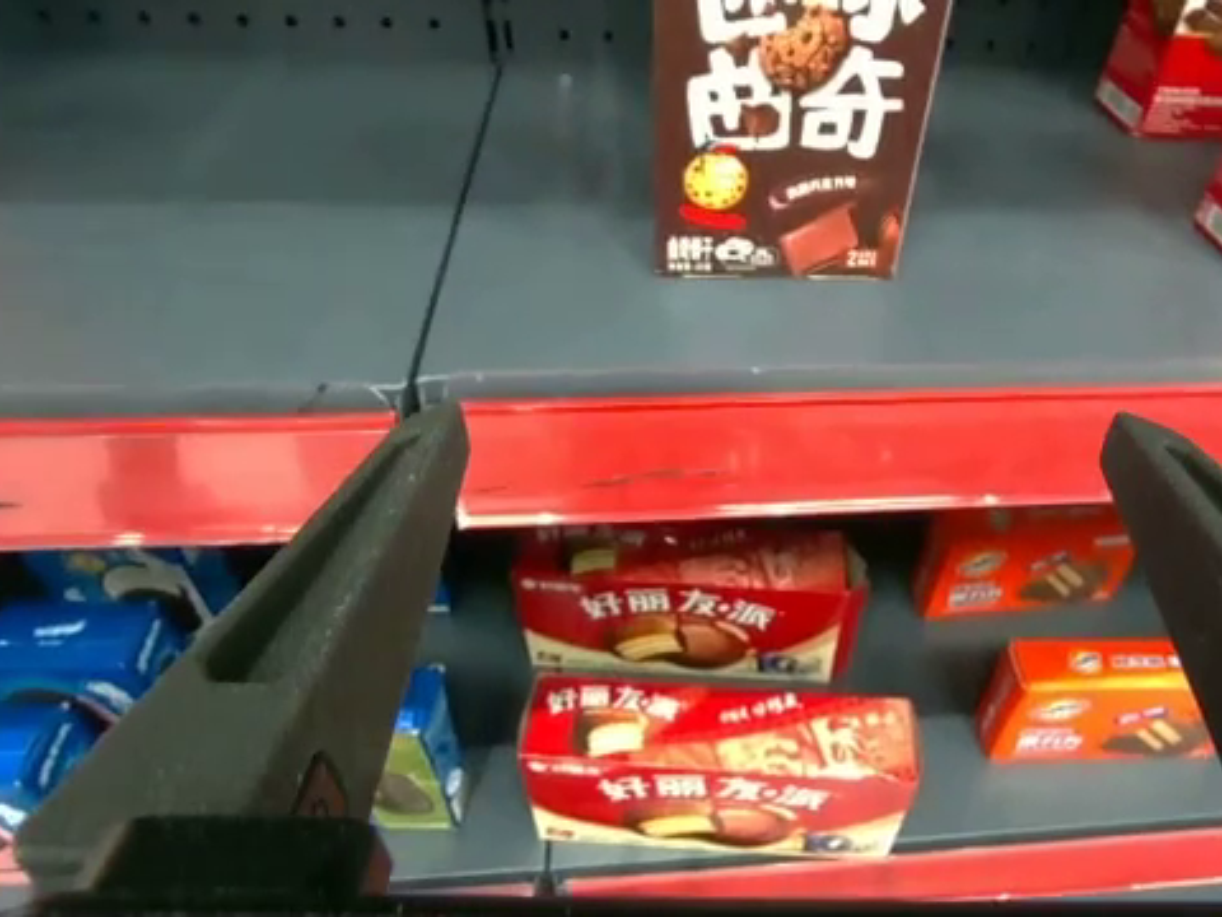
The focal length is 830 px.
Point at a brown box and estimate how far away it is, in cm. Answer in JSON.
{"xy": [795, 77], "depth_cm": 26.2}
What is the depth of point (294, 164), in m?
0.365
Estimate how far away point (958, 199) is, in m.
0.373
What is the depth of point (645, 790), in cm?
51.1
